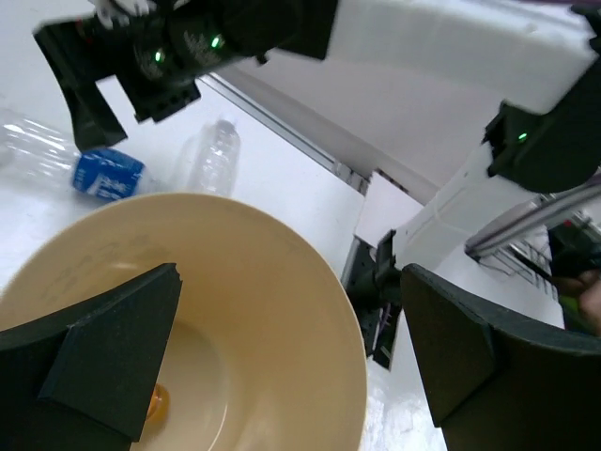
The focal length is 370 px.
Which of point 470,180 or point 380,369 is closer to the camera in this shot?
point 470,180

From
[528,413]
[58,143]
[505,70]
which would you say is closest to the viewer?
[528,413]

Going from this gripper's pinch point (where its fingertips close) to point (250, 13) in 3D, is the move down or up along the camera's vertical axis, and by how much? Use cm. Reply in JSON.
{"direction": "up", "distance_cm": 16.4}

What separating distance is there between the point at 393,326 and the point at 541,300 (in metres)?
0.499

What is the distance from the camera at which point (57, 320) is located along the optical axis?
0.088m

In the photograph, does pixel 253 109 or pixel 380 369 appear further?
pixel 253 109

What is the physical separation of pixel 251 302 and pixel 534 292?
0.807 m

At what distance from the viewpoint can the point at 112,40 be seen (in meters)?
0.309

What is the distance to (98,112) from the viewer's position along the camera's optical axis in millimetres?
319

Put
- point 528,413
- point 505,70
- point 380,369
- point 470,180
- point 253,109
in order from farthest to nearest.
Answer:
1. point 253,109
2. point 380,369
3. point 470,180
4. point 505,70
5. point 528,413

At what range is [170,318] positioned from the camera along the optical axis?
0.465 ft

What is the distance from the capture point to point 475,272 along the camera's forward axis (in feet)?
2.628

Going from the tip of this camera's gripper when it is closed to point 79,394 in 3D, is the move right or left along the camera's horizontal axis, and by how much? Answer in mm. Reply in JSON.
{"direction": "left", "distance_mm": 46}

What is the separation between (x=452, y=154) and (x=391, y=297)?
0.358 m

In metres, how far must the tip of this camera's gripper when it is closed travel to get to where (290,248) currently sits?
0.161

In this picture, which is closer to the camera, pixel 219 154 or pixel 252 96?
pixel 219 154

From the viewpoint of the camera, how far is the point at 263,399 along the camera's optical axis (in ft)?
1.233

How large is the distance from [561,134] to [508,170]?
0.048 metres

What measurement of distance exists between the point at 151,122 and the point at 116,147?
0.077 metres

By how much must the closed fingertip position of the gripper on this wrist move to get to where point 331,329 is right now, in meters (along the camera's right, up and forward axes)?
(0.029, -0.067, 0.162)

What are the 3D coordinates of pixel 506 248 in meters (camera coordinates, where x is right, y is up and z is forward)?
(0.486, -0.042, 0.872)

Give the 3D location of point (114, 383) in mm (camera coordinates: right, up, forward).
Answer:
(-52, -42, 100)

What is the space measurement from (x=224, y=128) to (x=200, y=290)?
1.135ft

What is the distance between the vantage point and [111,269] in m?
0.315

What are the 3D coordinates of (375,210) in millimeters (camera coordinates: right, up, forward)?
(144, 40, 738)

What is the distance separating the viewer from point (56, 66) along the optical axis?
0.302 meters

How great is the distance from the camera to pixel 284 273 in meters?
0.330
